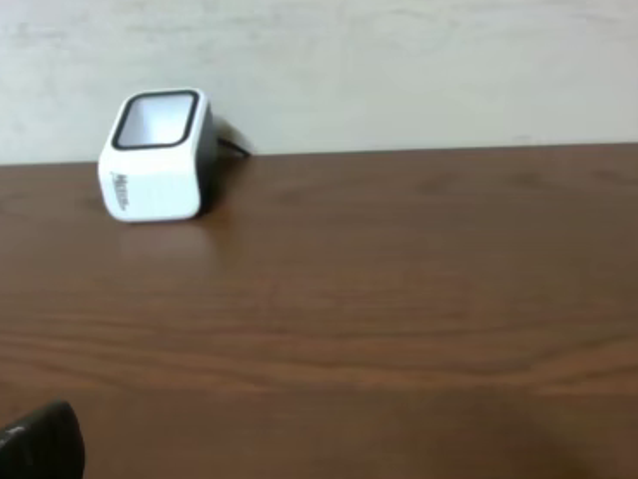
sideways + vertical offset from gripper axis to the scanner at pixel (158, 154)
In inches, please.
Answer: left 6.8 inches and down 2.1 inches
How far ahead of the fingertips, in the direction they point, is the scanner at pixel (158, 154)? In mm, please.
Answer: 387 millimeters
